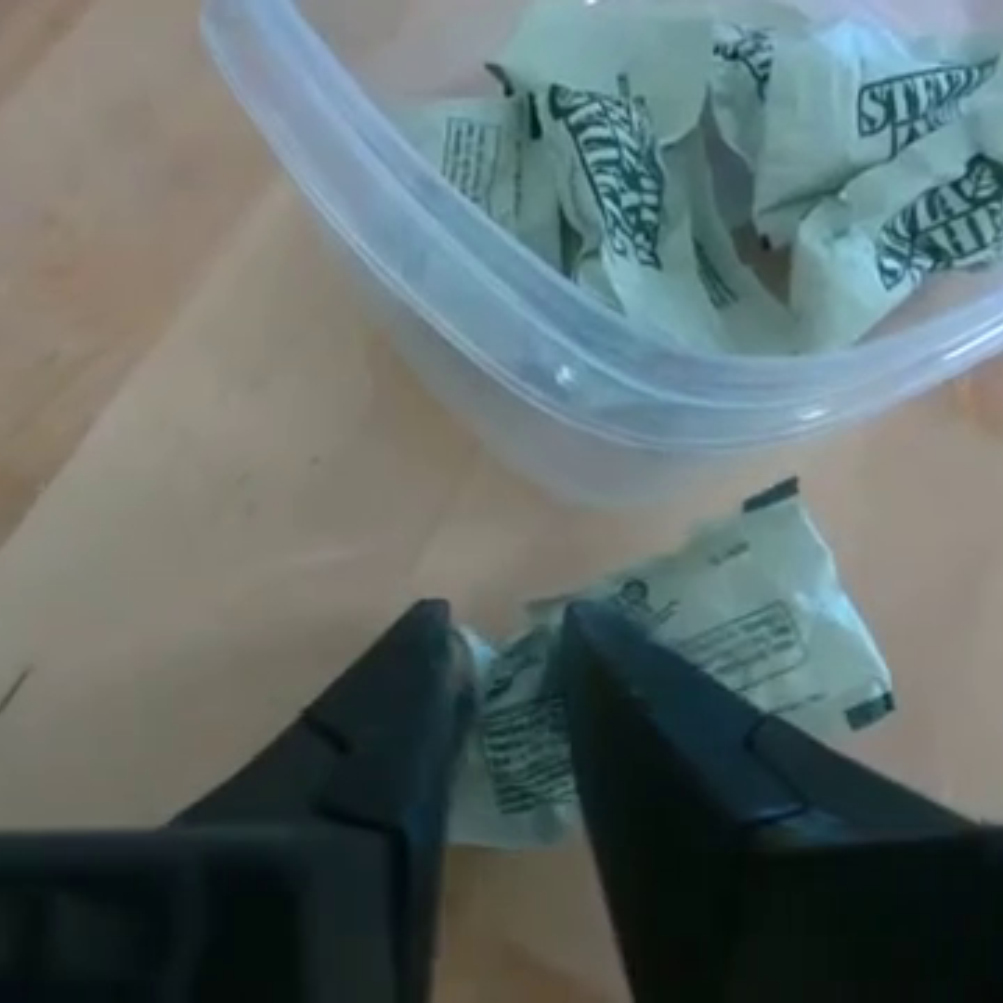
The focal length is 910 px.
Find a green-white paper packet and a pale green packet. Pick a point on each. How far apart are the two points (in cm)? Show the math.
Green-white paper packet: pixel (937, 210), depth: about 12.5 cm
Pale green packet: pixel (870, 87), depth: about 12.6 cm
Difference across the image: about 2.0 cm
Depth difference = 12.6 - 12.5 = 0.1 cm
Straight-line distance = sqrt(difference across the image^2 + depth difference^2) = sqrt(2.0^2 + 0.1^2) = 2.0 cm
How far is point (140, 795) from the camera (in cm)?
10.1
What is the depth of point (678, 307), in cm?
12.5
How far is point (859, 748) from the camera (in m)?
0.112
